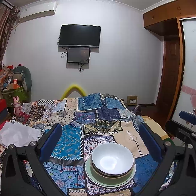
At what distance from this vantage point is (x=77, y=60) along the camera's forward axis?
150.6 centimetres

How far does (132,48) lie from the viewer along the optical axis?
5.522 ft

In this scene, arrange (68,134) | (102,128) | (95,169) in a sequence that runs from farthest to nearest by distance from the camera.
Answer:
(102,128), (68,134), (95,169)

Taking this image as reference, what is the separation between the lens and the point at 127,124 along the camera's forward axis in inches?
22.83

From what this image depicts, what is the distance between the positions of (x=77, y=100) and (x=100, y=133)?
62.4 centimetres

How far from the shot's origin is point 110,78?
5.976 ft

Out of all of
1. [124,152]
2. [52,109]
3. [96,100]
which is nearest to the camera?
[124,152]

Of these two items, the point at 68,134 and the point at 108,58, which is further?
the point at 108,58

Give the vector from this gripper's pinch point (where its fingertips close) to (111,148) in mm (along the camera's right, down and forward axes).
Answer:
(47, 163, 191)

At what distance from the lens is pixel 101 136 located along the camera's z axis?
0.48 metres

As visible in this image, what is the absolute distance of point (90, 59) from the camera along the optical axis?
1613 mm

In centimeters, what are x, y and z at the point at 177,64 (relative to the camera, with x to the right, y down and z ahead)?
(179.6, -76.6, 142.5)

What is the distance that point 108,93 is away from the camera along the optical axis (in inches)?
75.88

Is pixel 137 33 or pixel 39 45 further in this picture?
pixel 137 33

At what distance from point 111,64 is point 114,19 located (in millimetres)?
1027

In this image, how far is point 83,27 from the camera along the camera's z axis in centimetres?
130.9

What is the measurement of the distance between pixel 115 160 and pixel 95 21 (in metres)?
2.03

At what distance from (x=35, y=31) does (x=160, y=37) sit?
3014mm

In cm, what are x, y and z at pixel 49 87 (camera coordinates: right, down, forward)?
(-93.4, -20.0, 161.2)

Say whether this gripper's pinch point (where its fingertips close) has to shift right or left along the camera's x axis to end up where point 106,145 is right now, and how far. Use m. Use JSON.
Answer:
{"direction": "right", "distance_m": 0.026}

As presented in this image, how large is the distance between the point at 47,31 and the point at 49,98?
1.35m

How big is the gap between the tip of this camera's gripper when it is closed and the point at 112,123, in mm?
477

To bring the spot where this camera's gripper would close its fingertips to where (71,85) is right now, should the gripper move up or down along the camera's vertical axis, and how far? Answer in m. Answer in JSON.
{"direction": "up", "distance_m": 0.266}

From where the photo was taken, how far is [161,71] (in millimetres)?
1979

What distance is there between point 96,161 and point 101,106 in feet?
2.21

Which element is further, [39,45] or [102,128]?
[39,45]

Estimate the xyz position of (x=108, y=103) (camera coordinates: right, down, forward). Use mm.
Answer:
(107, 54, 958)
